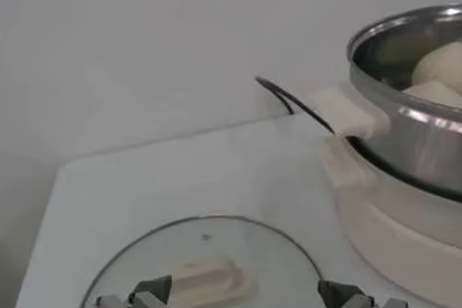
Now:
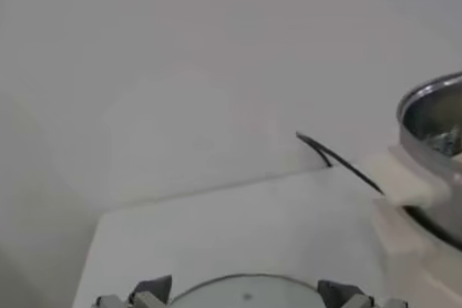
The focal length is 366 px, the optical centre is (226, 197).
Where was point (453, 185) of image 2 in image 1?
[394, 116]
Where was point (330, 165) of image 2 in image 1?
[292, 112]
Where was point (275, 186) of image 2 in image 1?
[235, 134]
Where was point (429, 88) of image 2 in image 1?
[380, 26]
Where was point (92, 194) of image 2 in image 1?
[47, 144]
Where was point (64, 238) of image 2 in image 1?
[21, 191]
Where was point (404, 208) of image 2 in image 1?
[349, 141]
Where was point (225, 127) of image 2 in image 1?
[183, 73]
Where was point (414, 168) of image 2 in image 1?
[361, 102]
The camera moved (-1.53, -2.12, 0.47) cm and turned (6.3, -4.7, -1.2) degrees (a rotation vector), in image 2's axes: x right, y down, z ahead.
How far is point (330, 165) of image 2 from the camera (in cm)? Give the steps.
Same point in image 1: (292, 112)
Lens distortion: small
With the camera's turn undone = (292, 112) rotated by (-6.3, 4.7, 1.2) degrees = (323, 154)
Parallax in y = 154 - 165 = -11 px
Pixels from centre = 154 - 197 = -43 px
Depth = (focal length × move down - pixels from centre × move ahead) / parallax = (366 × (-2.12) - (-43) × 0.47) / (-11) = (-775.92 - (-20.21)) / (-11) = -755.71 / (-11) = 68.7 cm
